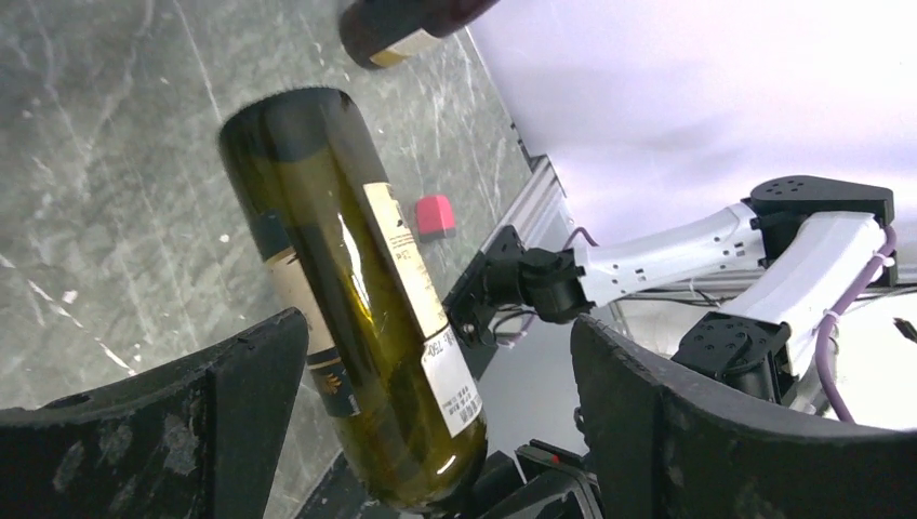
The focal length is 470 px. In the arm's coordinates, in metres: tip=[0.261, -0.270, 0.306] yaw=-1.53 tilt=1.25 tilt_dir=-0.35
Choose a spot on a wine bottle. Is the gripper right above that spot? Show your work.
Wine bottle: pixel (324, 249)
Spot straight below the gripper: (142, 331)
Offset right in the image ≈ 0.005 m
Offset up in the image ≈ 0.034 m
Image right, in the arm's axes = (cos(yaw), sin(yaw)) = (cos(-1.53), sin(-1.53)) = (0.041, -0.999)
Image up, in the arm's axes = (-sin(yaw), cos(yaw)) = (0.999, 0.041)
Move = offset right × image right + offset up × image up = 0.005 × (0.041, -0.999) + 0.034 × (0.999, 0.041) = (0.034, -0.004) m
Target = tip + move = (0.261, -0.270) + (0.034, -0.004) = (0.295, -0.274) m
Length of the move = √(0.034² + (-0.004)²) = 0.034 m
Lined up (within 0.02 m)? 0.034 ≥ 0.02, so no
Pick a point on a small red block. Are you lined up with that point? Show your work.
Small red block: pixel (435, 214)
Spot straight below the gripper: (142, 331)
Offset right in the image ≈ 0.273 m
Offset up in the image ≈ 0.147 m
Image right, in the arm's axes = (cos(yaw), sin(yaw)) = (cos(-1.53), sin(-1.53)) = (0.041, -0.999)
Image up, in the arm's axes = (-sin(yaw), cos(yaw)) = (0.999, 0.041)
Move = offset right × image right + offset up × image up = 0.273 × (0.041, -0.999) + 0.147 × (0.999, 0.041) = (0.158, -0.267) m
Target = tip + move = (0.261, -0.270) + (0.158, -0.267) = (0.419, -0.537) m
Length of the move = √(0.158² + (-0.267)²) = 0.310 m
Lined up (within 0.02 m)? 0.310 ≥ 0.02, so no
